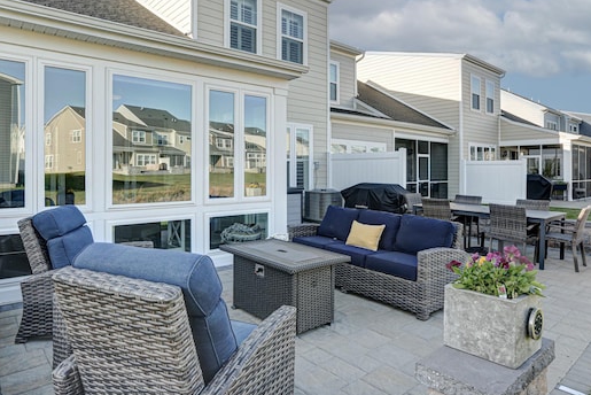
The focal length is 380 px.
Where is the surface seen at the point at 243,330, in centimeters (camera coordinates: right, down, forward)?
(-34, 86, 247)

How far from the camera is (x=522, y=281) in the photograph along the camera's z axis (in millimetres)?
1811

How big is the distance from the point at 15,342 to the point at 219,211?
123 inches

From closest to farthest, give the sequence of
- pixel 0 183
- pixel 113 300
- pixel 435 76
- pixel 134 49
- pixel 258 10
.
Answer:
pixel 113 300 < pixel 0 183 < pixel 134 49 < pixel 258 10 < pixel 435 76

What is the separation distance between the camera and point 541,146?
1794cm

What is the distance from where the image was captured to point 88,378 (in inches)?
69.8

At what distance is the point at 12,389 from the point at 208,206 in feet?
11.3

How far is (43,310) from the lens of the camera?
326 cm

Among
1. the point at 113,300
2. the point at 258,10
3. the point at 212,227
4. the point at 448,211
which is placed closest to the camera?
the point at 113,300

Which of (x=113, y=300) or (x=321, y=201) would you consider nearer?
(x=113, y=300)

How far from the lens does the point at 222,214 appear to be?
19.5ft

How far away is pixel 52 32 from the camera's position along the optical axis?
4222 mm

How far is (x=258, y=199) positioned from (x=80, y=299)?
4820 mm

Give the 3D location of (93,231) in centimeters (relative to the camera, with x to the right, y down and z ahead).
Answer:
(-255, 43, 469)

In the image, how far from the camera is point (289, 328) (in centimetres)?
236

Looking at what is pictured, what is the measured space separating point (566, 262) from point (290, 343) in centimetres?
652

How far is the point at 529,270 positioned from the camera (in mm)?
1955

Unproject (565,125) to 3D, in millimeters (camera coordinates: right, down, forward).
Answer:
(19012, -5090, 27932)

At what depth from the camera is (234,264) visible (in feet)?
14.4

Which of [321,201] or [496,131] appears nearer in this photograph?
[321,201]

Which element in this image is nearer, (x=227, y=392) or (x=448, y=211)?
(x=227, y=392)

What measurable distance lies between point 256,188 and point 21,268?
11.2 feet

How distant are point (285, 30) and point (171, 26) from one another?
9.21ft
